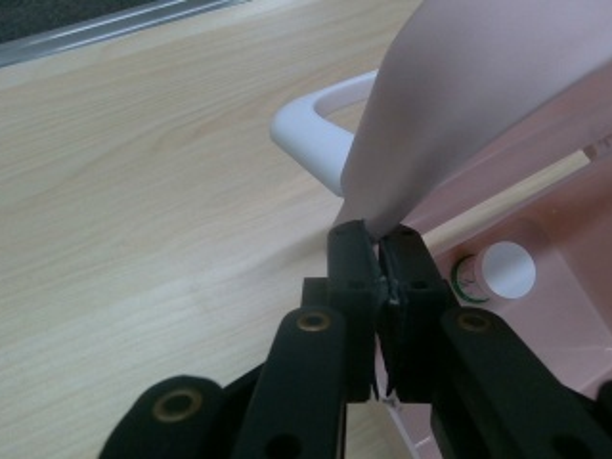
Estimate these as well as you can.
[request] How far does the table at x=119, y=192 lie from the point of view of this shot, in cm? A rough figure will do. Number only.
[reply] 34
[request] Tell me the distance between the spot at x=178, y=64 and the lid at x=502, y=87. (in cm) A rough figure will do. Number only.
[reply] 35
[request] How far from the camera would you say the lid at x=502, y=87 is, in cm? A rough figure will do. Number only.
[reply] 7
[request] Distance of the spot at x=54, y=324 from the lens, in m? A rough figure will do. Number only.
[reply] 0.31
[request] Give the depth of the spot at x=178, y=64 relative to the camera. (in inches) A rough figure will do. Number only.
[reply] 14
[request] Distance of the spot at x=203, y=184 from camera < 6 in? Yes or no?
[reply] No.
